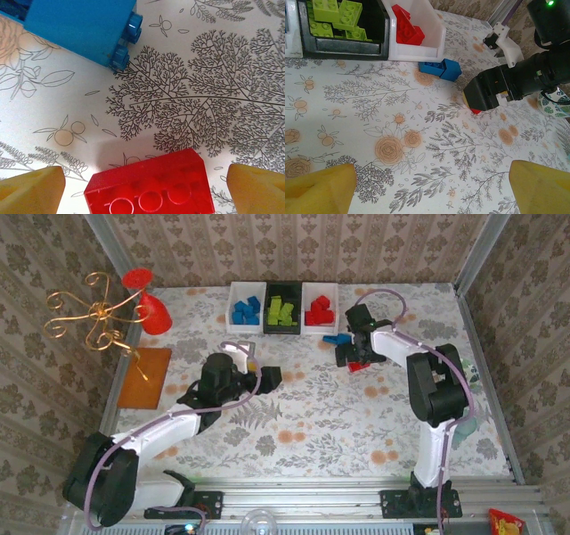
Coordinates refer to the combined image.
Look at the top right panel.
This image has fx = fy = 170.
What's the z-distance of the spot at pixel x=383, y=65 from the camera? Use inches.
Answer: Roughly 12.8 inches
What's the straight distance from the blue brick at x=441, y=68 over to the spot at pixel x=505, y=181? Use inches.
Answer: Roughly 9.8 inches
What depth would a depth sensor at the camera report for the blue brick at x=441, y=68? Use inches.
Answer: Roughly 14.5 inches
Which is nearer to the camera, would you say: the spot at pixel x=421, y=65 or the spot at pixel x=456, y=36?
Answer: The spot at pixel x=421, y=65
